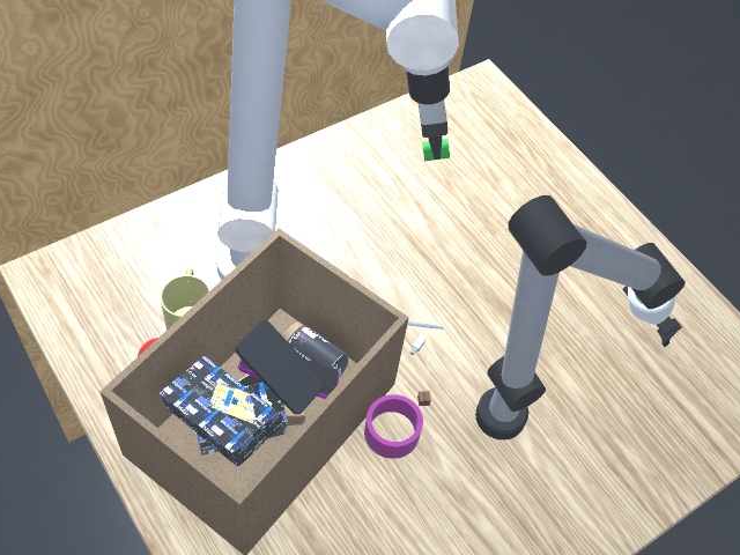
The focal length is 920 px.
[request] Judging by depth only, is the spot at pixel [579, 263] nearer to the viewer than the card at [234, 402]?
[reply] Yes.
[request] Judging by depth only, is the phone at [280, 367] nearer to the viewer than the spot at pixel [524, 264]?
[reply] No.
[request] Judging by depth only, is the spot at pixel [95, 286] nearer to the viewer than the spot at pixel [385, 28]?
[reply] No.
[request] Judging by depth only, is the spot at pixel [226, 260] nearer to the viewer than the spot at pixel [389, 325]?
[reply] No.
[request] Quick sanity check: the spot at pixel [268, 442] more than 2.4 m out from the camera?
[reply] No.
